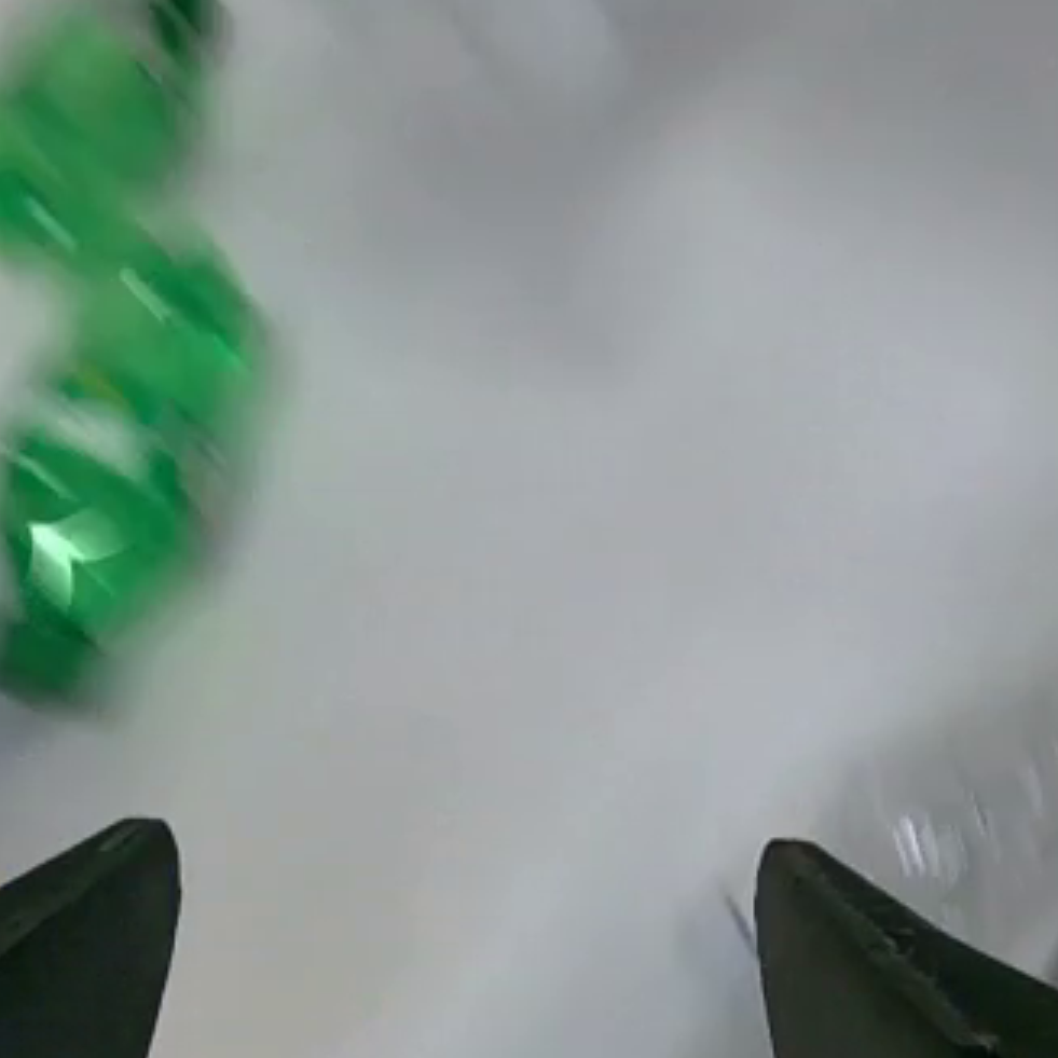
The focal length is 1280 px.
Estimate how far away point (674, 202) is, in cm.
50.4
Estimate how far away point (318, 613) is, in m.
0.415
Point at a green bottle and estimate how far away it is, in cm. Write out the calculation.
Pixel: (76, 124)
Edge pixels: (17, 42), (170, 177)
Size in pixels = sqrt((170 - 17)^2 + (177 - 42)^2) = 204 px
Physical size ≈ 7.1 cm
Distance from the camera = focal length * physical size / size in pixels = 1280 * 7.1 / 204 = 44.5 cm
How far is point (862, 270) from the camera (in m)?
0.495
